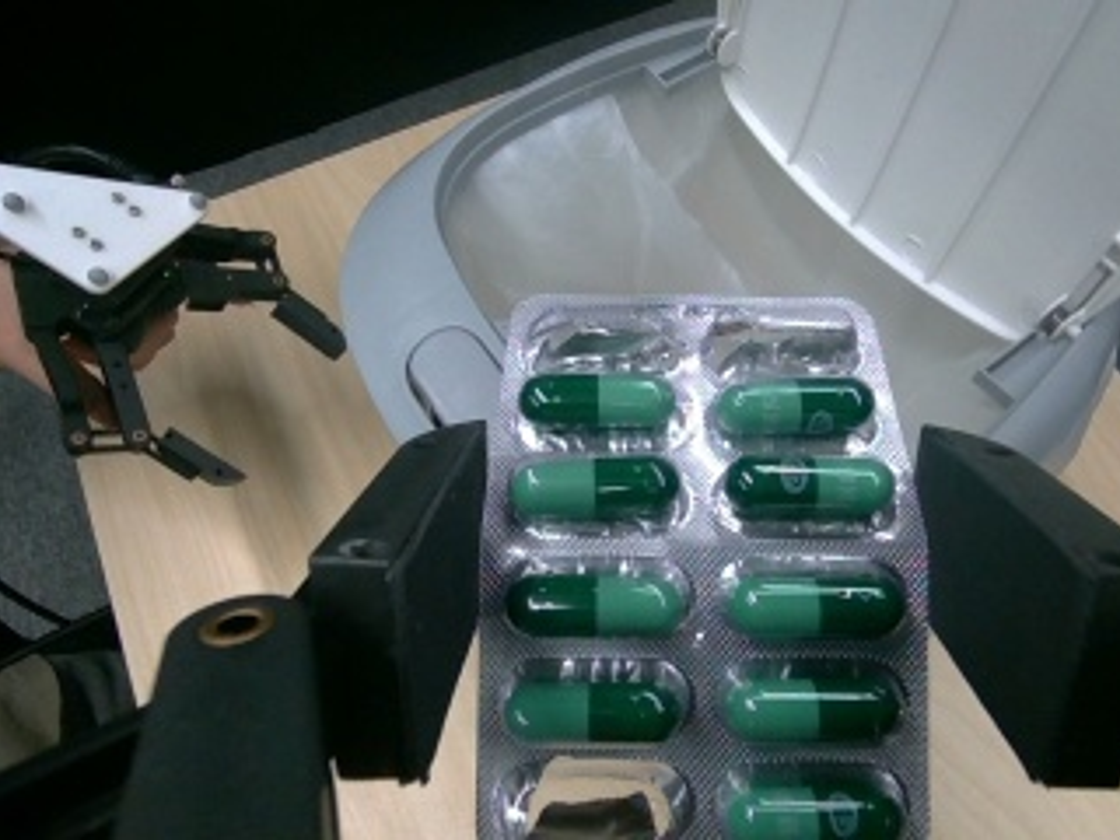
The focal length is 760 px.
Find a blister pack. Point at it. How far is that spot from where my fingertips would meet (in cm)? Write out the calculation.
Where the fingertips would meet: at (685, 464), depth ≈ 11.2 cm
Blister pack: at (701, 621), depth ≈ 8.2 cm
Forward = object depth − fingertip depth = 8.2 − 11.2 = -3.0 cm
Right of the fingertips ≈ -0.1 cm
Down from the fingertips ≈ 1.5 cm
Total distance = √(forward² + right² + down²) = √((-3.0)² + (-0.1)² + 1.5²) = 3.4 cm
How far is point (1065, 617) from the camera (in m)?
0.07
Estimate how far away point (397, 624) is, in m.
0.06
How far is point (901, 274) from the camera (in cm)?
24.4
